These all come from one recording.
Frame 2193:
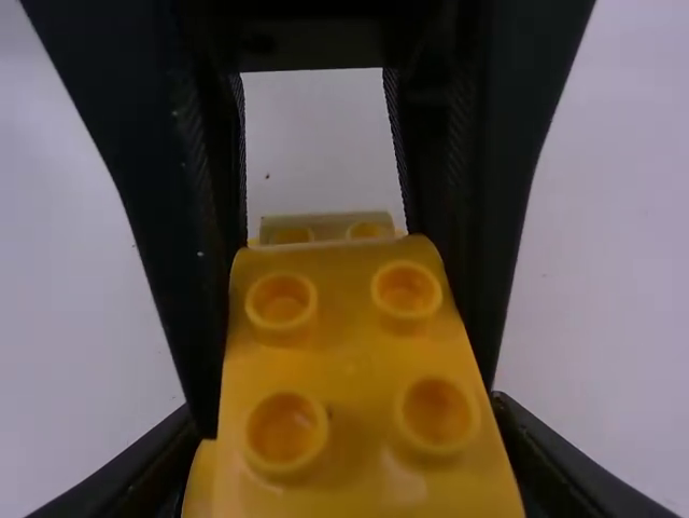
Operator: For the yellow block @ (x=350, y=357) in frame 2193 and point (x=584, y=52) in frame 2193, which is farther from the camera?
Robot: point (x=584, y=52) in frame 2193
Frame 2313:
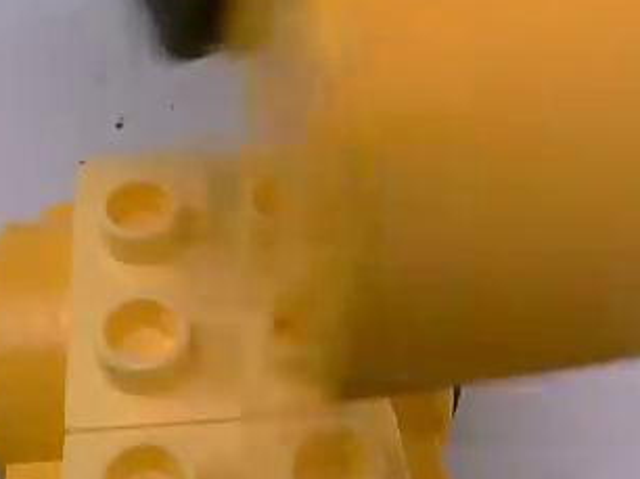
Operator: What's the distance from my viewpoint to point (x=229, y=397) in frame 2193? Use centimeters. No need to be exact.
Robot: 5 centimeters
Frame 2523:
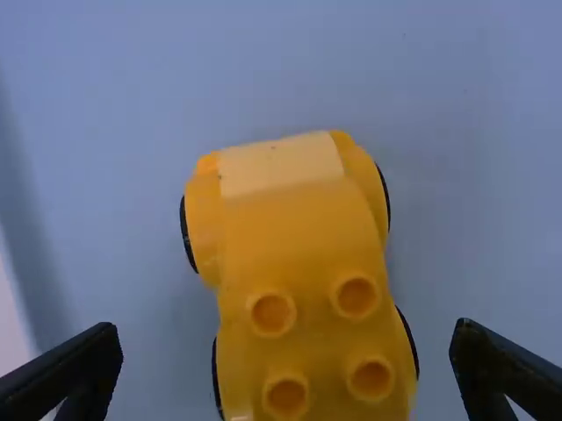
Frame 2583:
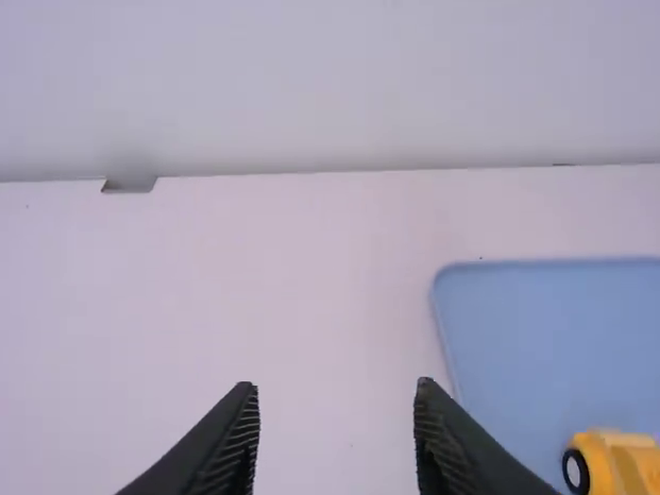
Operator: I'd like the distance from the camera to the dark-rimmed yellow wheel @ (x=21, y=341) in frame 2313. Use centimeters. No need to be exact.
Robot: 8 centimeters
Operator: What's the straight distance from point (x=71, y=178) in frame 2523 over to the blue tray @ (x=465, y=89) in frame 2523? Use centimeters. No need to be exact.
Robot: 16 centimeters
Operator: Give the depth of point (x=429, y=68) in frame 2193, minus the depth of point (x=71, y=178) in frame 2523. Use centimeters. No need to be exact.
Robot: -5 centimeters
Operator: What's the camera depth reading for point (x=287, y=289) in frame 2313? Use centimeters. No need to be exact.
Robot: 8 centimeters
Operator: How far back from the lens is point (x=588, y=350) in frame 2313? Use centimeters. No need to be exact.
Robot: 5 centimeters
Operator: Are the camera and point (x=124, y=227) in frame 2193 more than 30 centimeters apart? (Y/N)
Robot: N
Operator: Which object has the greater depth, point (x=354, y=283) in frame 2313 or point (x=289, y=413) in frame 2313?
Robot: point (x=289, y=413) in frame 2313
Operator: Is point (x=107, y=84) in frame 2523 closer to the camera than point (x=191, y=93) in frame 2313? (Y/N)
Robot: Y
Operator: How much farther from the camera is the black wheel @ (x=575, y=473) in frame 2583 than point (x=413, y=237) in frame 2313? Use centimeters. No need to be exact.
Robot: 22 centimeters
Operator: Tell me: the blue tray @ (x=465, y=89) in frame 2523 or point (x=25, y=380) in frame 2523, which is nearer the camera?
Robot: point (x=25, y=380) in frame 2523
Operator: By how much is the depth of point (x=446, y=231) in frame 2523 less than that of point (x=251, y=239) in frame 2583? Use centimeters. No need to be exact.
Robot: 33 centimeters
